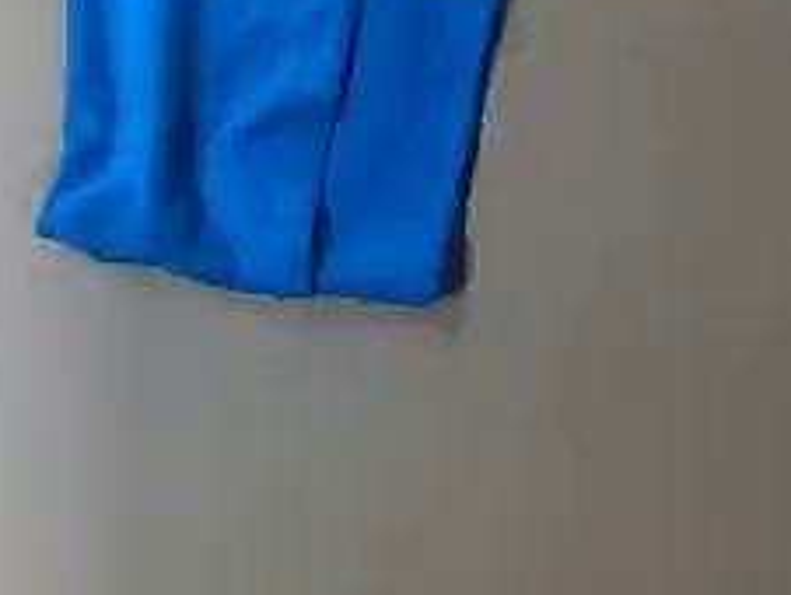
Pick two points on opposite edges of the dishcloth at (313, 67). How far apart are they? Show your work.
True size ≈ 17.4 cm
Edges: (63, 43), (488, 84)
Size in the image = sqrt((488 - 63)^2 + (84 - 43)^2) = 427 px
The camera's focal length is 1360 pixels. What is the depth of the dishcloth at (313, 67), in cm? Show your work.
Depth = focal length * true size / size in the image = 1360 * 17.4 / 427 = 55.4 cm
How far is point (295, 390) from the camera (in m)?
0.581
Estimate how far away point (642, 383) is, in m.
0.575
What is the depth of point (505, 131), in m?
0.559
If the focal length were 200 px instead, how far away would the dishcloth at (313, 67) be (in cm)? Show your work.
Depth = focal length * true size / size in the image = 200 * 17.4 / 427 = 8.1 cm
